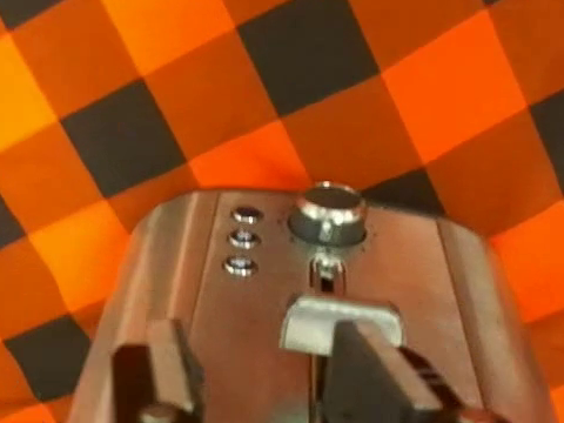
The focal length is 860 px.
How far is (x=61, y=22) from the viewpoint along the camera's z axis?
1.120 feet

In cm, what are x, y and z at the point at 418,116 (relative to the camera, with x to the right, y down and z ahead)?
(4.9, -3.5, 34.6)

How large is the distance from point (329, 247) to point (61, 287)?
141 millimetres

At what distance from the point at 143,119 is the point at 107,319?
0.320 ft

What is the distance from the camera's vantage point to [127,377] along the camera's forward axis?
0.479 feet

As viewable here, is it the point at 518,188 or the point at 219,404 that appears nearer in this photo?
the point at 219,404

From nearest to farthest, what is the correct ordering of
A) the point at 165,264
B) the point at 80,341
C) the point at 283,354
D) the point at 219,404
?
the point at 219,404
the point at 283,354
the point at 165,264
the point at 80,341

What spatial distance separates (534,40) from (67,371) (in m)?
0.239

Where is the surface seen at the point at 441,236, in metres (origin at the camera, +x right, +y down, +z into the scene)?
(0.054, 0.010, 0.323)

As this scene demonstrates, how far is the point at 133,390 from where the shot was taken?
0.141 m

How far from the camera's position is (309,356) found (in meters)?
0.249

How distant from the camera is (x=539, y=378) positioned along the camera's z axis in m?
0.281

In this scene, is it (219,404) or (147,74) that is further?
(147,74)

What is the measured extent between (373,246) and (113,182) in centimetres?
11.7

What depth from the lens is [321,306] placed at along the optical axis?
0.745 feet

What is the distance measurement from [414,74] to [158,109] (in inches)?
3.85

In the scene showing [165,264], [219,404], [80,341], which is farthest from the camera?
[80,341]

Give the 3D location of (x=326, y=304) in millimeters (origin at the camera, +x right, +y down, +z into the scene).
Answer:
(11, 24, 227)

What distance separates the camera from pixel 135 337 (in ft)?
0.854

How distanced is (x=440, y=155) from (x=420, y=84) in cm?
2.9

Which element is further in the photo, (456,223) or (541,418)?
(456,223)

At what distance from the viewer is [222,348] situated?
9.82 inches

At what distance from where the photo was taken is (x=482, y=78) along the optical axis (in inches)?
13.39
